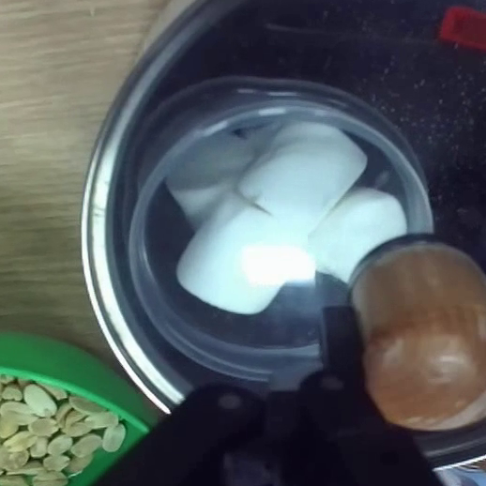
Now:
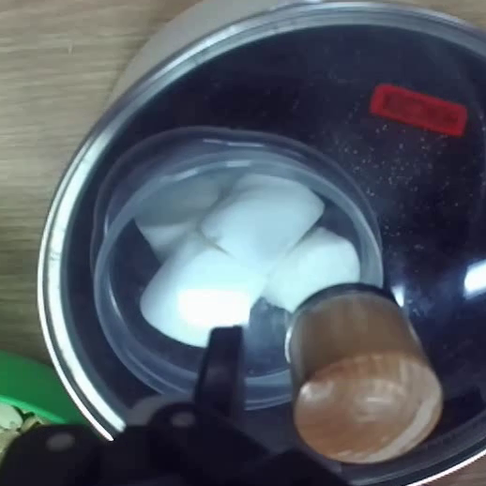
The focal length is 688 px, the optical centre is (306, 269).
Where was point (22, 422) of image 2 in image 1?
[57, 409]
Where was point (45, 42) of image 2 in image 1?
[67, 5]
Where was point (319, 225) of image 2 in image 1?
[362, 181]
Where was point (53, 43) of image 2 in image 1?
[75, 6]
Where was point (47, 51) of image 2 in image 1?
[69, 14]
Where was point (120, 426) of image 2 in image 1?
[163, 398]
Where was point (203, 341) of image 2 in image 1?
[245, 308]
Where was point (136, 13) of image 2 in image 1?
out of view
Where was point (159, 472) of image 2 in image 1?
on the gripper
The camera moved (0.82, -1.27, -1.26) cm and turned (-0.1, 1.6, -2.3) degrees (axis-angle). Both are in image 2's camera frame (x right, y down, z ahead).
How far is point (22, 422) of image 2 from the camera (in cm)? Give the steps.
Match in image 1: (57, 409)
Lens distortion: small
Corrected for the turn = (57, 409) rotated by (0.1, -1.6, 2.3) degrees = (30, 399)
Shift in y = 399 - 422 = -23 px
Pixels from centre = 399 - 269 = 130 px
Depth = (focal length × move down - pixels from centre × move ahead) / shift = (688 × (-1.27) - 130 × (-1.26)) / (-23) = (-873.76 - (-163.8)) / (-23) = -709.96 / (-23) = 30.9 cm
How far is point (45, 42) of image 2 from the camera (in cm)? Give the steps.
Match in image 1: (67, 5)
Lens distortion: small
Corrected for the turn = (67, 5) rotated by (0.1, -1.6, 2.3) degrees = (56, -9)
Shift in y = -9 - 42 = -51 px
Pixels from centre = -9 - 269 = -278 px
Depth = (focal length × move down - pixels from centre × move ahead) / shift = (688 × (-1.27) - (-278) × (-1.26)) / (-51) = (-873.76 - 350.28) / (-51) = -1224.04 / (-51) = 24.0 cm
